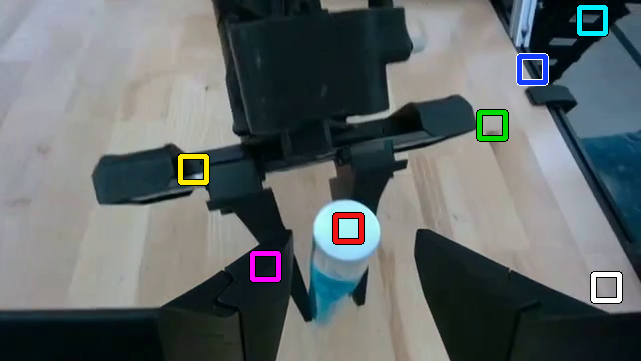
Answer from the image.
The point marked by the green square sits 0.35 m from the camera.
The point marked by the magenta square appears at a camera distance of 0.08 m.
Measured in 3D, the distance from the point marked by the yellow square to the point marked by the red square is 0.08 m.
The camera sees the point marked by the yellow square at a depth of 0.15 m.
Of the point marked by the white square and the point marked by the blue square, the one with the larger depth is the point marked by the blue square.
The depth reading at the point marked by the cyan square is 0.52 m.
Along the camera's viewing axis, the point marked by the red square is 0.11 m out.
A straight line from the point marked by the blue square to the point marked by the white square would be 0.27 m long.
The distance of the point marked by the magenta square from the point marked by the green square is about 0.35 m.
